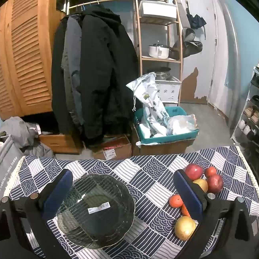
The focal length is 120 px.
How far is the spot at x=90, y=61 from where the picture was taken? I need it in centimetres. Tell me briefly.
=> Roughly 47.4 centimeters.
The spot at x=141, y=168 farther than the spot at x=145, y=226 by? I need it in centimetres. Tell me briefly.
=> The spot at x=141, y=168 is farther by 16.8 centimeters.
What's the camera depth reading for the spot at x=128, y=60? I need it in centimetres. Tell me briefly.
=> About 61.6 centimeters from the camera.
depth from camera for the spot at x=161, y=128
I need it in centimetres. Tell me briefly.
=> Roughly 66.6 centimeters.
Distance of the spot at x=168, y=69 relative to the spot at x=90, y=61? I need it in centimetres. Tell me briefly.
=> About 63.2 centimeters apart.
